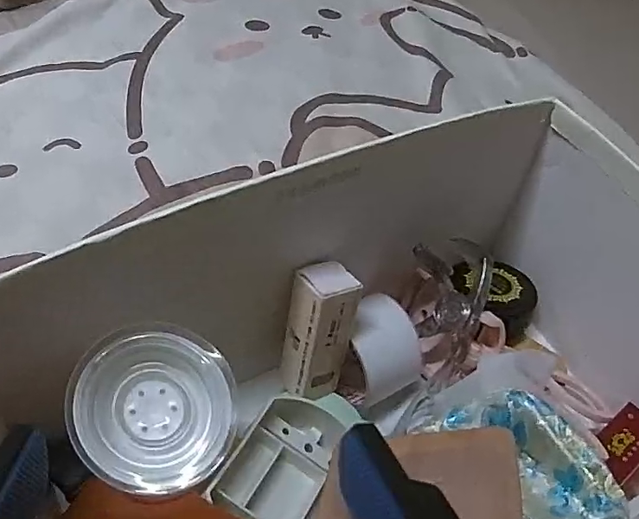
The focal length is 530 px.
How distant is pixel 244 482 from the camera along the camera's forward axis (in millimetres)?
163

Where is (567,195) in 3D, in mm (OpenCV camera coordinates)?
(120, -31, 234)

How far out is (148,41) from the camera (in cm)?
41.9

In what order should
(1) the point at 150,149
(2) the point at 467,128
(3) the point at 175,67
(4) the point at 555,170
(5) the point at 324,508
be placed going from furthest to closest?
(3) the point at 175,67
(1) the point at 150,149
(4) the point at 555,170
(2) the point at 467,128
(5) the point at 324,508

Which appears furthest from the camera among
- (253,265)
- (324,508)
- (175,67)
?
(175,67)

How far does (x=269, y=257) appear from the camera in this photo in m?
0.180

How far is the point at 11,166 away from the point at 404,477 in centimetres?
31.8

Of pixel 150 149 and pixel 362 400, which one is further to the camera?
pixel 150 149

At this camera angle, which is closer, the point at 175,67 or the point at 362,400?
the point at 362,400

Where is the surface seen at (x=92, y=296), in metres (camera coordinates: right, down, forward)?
(-0.066, 0.010, 0.145)

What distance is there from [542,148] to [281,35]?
296 millimetres

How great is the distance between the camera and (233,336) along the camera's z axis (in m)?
0.196

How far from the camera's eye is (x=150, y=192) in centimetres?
30.6

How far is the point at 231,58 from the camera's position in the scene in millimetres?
416

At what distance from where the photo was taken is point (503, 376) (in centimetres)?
17.9

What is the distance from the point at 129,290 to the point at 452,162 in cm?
13.2

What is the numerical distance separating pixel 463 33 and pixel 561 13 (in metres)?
0.245

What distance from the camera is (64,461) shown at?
17.4cm

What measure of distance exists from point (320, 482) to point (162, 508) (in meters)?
0.056

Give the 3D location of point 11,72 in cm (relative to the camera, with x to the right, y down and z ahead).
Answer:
(-24.6, -16.4, 37.0)

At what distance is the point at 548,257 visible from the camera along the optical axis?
0.257 meters

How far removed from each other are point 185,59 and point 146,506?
0.361 m

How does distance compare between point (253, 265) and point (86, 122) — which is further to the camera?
point (86, 122)
